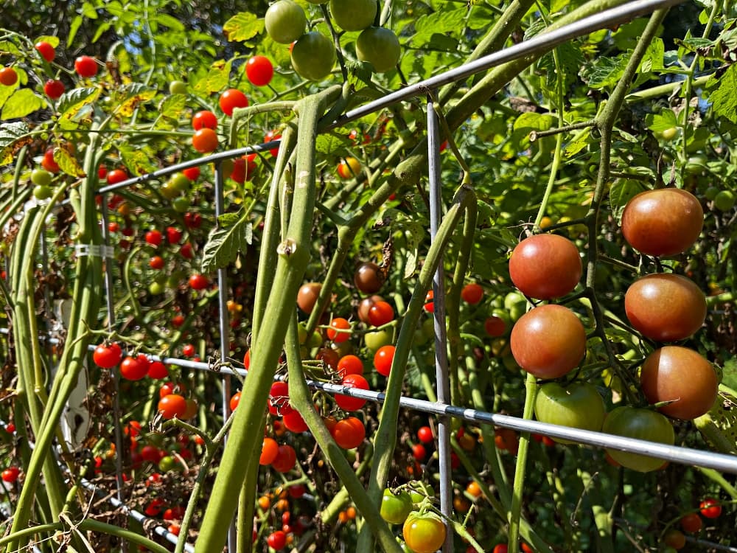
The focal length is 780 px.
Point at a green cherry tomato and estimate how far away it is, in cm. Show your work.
Location: (638, 431)
Edges: (615, 408), (662, 463)
Size in pixels = sqrt((662 - 615)^2 + (463 - 408)^2) = 72 px
Actual size ≈ 3.4 cm
Depth = focal length * actual size / size in pixels = 780 * 3.4 / 72 = 36.8 cm
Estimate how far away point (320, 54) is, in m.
0.482
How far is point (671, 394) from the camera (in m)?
0.366
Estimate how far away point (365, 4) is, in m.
0.463
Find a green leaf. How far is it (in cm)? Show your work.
Location: (226, 241)
Edges: (203, 271), (247, 214)
Size in pixels = sqrt((247 - 203)^2 + (271 - 214)^2) = 72 px
Actual size ≈ 5.1 cm
Depth = focal length * actual size / size in pixels = 780 * 5.1 / 72 = 55.2 cm
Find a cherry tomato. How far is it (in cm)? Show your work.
Location: (662, 221)
Edges: (622, 227), (703, 215)
Size in pixels = sqrt((703 - 622)^2 + (227 - 215)^2) = 82 px
Actual size ≈ 4.1 cm
Depth = focal length * actual size / size in pixels = 780 * 4.1 / 82 = 39.0 cm
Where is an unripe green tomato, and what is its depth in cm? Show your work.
Location: (313, 56)
Edges: (312, 80), (314, 31)
Size in pixels = sqrt((314 - 312)^2 + (80 - 31)^2) = 49 px
Actual size ≈ 3.0 cm
Depth = focal length * actual size / size in pixels = 780 * 3.0 / 49 = 47.8 cm
